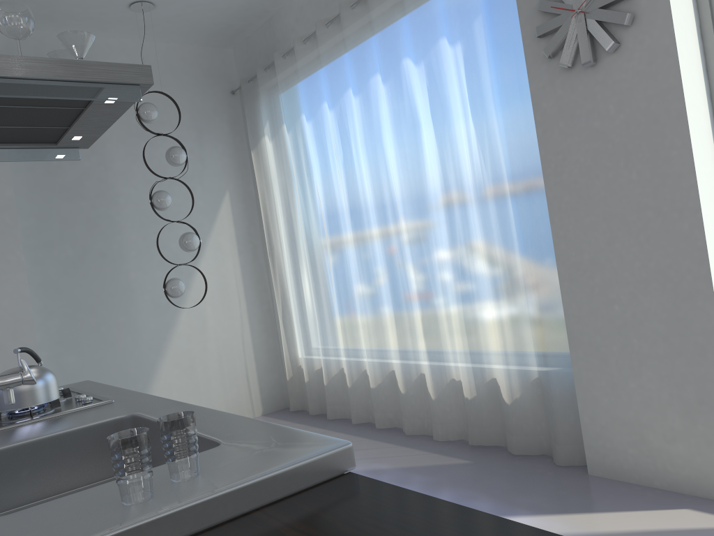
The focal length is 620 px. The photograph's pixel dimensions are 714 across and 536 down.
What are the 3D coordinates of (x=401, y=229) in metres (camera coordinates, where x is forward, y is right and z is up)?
(4.31, 0.31, 0.26)

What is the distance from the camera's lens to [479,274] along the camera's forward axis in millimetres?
3789

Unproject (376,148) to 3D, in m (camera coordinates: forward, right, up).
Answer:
(4.37, 0.14, 0.85)

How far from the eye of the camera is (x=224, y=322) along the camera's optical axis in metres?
5.67

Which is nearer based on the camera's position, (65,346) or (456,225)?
(456,225)

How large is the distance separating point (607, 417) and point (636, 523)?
0.58 metres

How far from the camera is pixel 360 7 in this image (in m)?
4.35

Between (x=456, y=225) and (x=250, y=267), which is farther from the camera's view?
(x=250, y=267)

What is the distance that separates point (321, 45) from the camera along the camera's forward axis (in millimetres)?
4646

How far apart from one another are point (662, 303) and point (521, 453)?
131cm

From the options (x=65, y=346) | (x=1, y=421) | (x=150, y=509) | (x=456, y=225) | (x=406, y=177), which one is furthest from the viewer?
(x=65, y=346)

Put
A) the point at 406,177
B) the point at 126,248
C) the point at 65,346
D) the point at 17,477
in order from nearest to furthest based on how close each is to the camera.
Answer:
the point at 17,477 → the point at 406,177 → the point at 65,346 → the point at 126,248

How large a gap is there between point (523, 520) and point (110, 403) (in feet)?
6.12

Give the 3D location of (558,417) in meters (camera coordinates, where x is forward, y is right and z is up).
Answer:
(3.36, 1.10, -0.81)

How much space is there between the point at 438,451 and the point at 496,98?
2.21 meters

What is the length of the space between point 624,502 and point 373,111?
2.88 metres

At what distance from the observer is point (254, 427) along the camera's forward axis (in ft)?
4.94

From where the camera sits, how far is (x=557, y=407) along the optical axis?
3.36 m

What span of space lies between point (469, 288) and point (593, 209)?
1.03 metres

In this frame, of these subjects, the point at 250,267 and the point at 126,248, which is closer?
the point at 126,248

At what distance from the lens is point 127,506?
42.2 inches

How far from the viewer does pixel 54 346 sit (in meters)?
4.82

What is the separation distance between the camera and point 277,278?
567 centimetres
